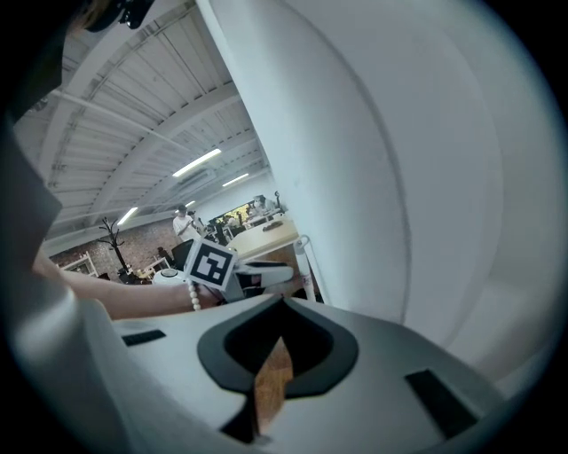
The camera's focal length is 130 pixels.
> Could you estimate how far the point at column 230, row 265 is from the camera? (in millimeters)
The depth is 194 millimeters.
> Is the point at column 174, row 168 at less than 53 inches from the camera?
No.
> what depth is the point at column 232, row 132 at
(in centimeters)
That's 280.6 centimeters.
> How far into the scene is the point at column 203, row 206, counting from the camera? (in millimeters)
Maybe 5136 millimeters.
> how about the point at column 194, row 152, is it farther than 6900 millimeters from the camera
No.
